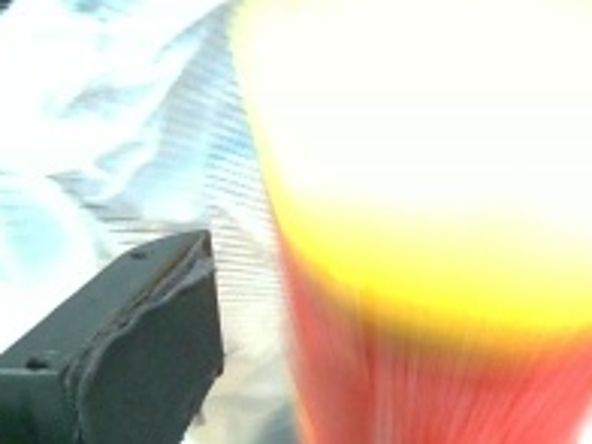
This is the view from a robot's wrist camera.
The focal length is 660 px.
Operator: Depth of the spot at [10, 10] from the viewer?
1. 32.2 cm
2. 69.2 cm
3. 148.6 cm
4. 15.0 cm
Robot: 4
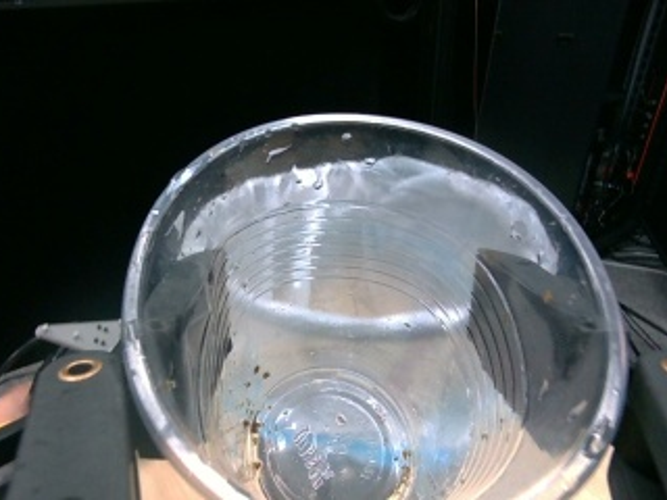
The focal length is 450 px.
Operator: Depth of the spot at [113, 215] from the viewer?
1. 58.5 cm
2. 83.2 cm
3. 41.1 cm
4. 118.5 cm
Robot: 4
